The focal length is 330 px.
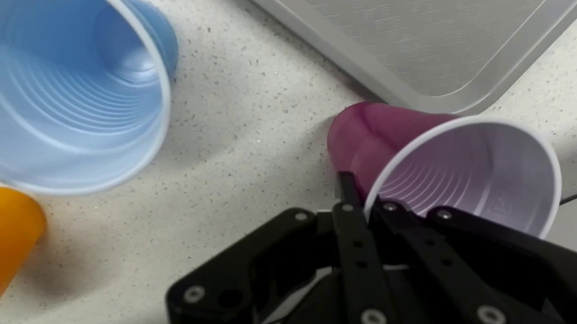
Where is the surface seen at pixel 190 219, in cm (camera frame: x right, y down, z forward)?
(-8.9, 5.4, 29.2)

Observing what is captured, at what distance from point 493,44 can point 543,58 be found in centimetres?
5.2

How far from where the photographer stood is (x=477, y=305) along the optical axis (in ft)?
0.239

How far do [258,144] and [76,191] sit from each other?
0.146 m

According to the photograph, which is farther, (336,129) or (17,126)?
(336,129)

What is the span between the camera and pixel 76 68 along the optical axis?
0.197 m

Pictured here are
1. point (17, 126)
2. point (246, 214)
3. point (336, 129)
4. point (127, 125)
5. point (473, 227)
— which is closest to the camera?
point (473, 227)

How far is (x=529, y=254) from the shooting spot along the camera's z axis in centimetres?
9.9

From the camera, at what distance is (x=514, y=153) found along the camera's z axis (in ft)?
0.498

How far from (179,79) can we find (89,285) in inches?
8.71

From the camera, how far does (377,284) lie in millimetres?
80

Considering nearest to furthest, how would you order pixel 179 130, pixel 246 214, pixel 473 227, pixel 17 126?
pixel 473 227, pixel 17 126, pixel 179 130, pixel 246 214

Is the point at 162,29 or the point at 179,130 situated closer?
the point at 162,29

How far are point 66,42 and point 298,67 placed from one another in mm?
146

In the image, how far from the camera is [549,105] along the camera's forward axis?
0.939 ft

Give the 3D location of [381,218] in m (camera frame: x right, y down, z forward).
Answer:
(0.033, 0.022, 0.122)

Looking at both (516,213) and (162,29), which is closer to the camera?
(516,213)

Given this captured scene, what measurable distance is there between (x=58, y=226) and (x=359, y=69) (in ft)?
0.915

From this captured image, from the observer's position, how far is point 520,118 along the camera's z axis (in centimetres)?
28.9

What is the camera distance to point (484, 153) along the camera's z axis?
16.9 cm

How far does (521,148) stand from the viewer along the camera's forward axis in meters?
0.146

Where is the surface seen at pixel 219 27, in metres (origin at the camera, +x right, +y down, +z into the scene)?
(-0.050, -0.090, 0.228)

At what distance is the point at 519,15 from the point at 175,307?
0.294 meters
